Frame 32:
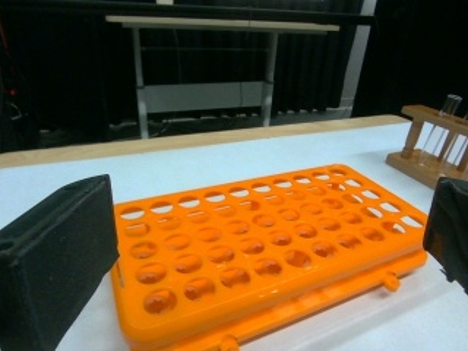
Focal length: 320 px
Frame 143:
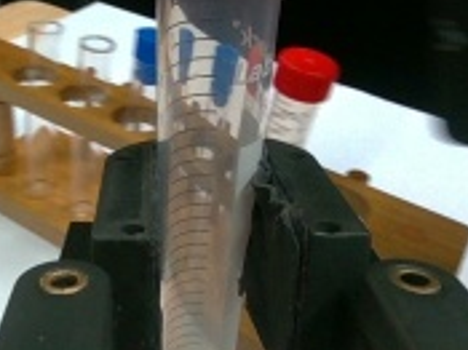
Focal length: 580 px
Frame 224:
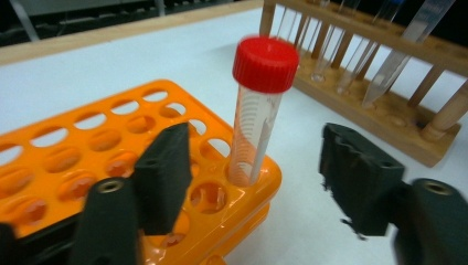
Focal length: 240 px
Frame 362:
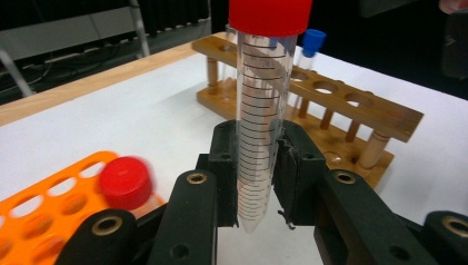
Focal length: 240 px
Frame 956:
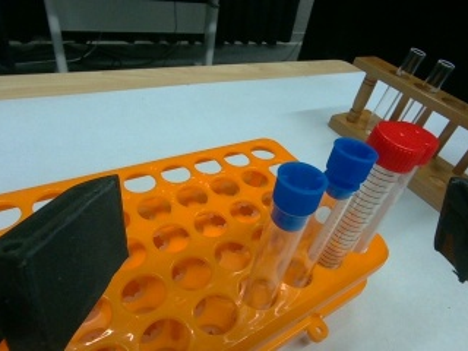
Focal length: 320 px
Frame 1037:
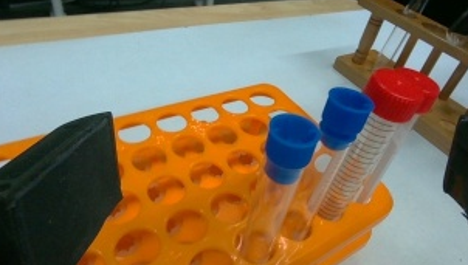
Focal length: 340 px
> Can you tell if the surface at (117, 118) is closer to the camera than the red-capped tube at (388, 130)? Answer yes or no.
no
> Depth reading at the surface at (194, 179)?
about 182 mm
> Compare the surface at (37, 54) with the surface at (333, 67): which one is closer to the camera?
the surface at (37, 54)
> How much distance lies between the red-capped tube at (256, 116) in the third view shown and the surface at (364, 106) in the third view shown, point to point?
about 194 mm
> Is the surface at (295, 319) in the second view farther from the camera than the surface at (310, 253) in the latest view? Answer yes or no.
no
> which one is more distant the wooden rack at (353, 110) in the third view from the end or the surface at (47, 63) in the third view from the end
the surface at (47, 63) in the third view from the end
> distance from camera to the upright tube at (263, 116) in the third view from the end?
about 69 mm
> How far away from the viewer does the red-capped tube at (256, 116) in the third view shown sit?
about 90 mm
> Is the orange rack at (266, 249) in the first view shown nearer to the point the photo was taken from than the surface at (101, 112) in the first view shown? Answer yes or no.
yes
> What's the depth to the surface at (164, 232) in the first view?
about 229 mm
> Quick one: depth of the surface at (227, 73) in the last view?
about 338 mm
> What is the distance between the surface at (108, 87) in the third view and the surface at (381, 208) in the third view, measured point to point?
about 261 mm
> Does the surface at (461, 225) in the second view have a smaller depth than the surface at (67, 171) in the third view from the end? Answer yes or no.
no
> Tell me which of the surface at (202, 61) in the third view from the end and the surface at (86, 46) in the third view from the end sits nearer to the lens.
the surface at (202, 61) in the third view from the end
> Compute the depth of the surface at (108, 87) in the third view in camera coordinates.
about 251 mm
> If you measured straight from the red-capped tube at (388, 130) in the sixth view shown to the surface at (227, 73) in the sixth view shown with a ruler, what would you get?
about 229 mm
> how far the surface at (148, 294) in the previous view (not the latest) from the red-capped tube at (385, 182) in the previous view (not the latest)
about 112 mm
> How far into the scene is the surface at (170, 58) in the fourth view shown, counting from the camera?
about 496 mm
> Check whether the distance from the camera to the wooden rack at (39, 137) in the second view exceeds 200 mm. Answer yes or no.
yes
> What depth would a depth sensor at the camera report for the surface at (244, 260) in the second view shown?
about 93 mm
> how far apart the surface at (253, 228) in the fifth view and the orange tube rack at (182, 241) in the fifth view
about 39 mm
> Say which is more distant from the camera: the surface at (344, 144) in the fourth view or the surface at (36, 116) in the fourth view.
the surface at (36, 116) in the fourth view
